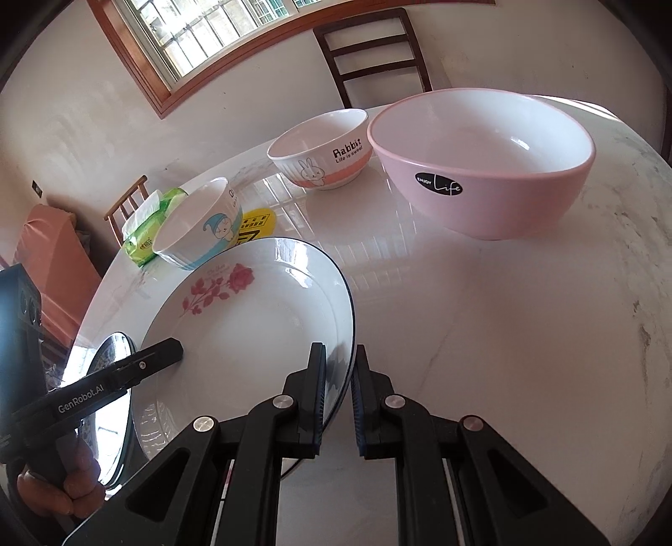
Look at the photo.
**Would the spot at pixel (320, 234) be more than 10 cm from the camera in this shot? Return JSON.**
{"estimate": true}

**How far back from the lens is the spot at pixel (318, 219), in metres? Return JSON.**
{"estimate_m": 0.246}

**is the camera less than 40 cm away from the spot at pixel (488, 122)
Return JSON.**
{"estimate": true}

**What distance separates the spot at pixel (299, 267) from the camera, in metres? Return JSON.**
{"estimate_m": 0.164}

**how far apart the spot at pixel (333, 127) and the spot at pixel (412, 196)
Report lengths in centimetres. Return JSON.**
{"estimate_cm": 20.4}

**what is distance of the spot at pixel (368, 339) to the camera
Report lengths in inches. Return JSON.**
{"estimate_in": 6.2}

